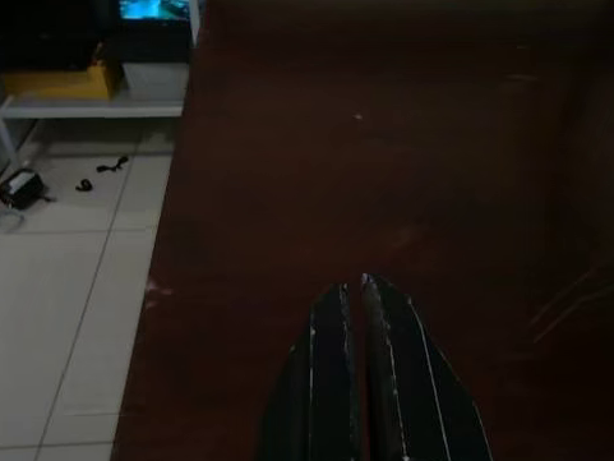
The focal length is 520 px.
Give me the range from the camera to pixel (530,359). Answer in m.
Around 0.238 metres.
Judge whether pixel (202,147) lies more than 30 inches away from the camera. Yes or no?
No.
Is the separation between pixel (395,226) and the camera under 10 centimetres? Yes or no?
No.
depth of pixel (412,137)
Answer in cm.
Around 37.7 centimetres.
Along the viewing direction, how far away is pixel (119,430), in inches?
Around 8.3 inches.
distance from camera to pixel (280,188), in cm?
Around 32.8 centimetres.
